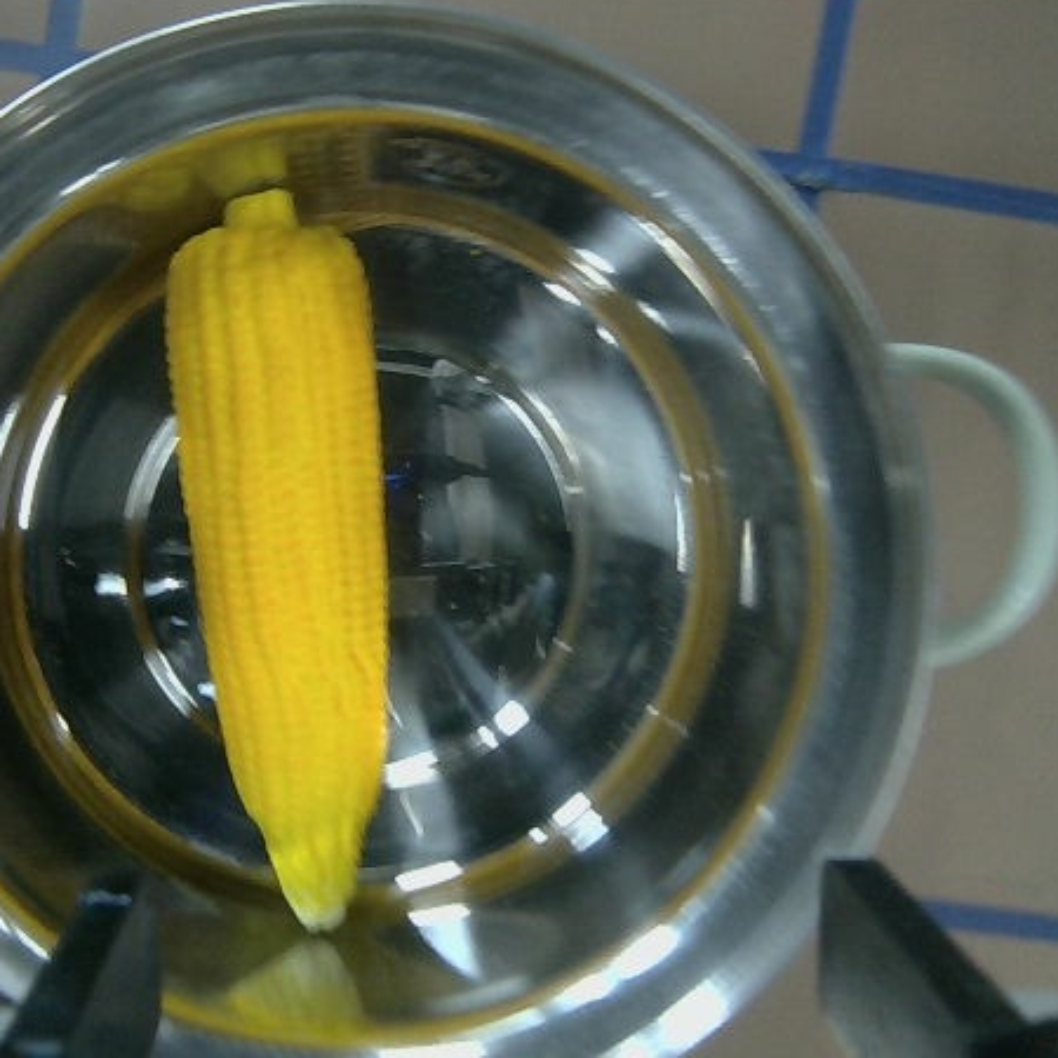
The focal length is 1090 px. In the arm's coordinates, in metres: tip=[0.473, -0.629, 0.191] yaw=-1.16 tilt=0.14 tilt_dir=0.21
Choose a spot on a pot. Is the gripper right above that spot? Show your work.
Pot: at (668, 640)
Where the gripper would land: (432, 713)
Error right in the image ≈ 0.062 m
Error up in the image ≈ 0.022 m
Image right, in the arm's axes = (cos(yaw), sin(yaw)) = (cos(-1.16), sin(-1.16)) = (0.399, -0.917)
Image up, in the arm's axes = (-sin(yaw), cos(yaw)) = (0.917, 0.399)
Move = error right × image right + error up × image up = 0.062 × (0.399, -0.917) + 0.022 × (0.917, 0.399) = (0.045, -0.048) m
Goal = tip + move = (0.473, -0.629) + (0.045, -0.048) = (0.518, -0.677) m
Distance to move = √(0.045² + (-0.048)²) = 0.066 m
Lined up (within 0.02 m)? 0.066 ≥ 0.02, so no
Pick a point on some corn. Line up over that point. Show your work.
Corn: at (266, 292)
Where the gripper would land: (432, 713)
Error right in the image ≈ -0.039 m
Error up in the image ≈ 0.108 m
Image right, in the arm's axes = (cos(yaw), sin(yaw)) = (cos(-1.16), sin(-1.16)) = (0.399, -0.917)
Image up, in the arm's axes = (-sin(yaw), cos(yaw)) = (0.917, 0.399)
Move = error right × image right + error up × image up = -0.039 × (0.399, -0.917) + 0.108 × (0.917, 0.399) = (0.083, 0.079) m
Goal = tip + move = (0.473, -0.629) + (0.083, 0.079) = (0.556, -0.550) m
Distance to move = √(0.083² + 0.079²) = 0.115 m
Lined up before moving (within 0.02 m)? 0.115 ≥ 0.02, so no
